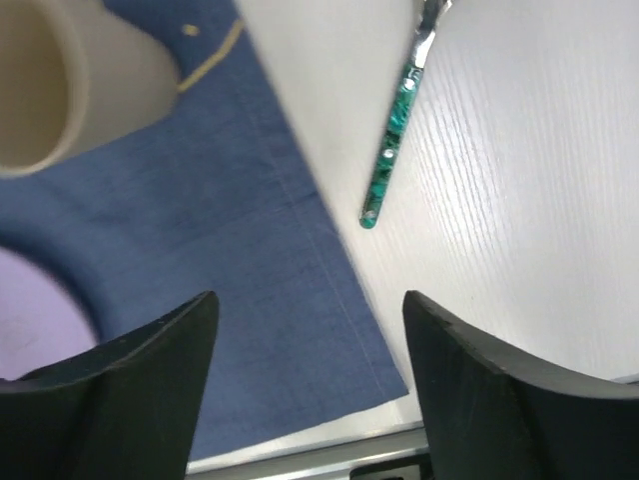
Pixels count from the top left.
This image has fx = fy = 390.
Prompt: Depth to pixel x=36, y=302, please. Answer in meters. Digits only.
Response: 0.341

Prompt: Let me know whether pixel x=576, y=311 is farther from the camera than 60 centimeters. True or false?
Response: false

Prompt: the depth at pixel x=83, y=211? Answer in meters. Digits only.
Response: 0.310

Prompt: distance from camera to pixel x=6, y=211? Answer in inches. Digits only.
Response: 12.4

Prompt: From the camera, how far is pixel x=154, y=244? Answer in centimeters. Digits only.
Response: 31.5

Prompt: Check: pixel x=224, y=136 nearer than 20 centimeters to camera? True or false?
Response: false

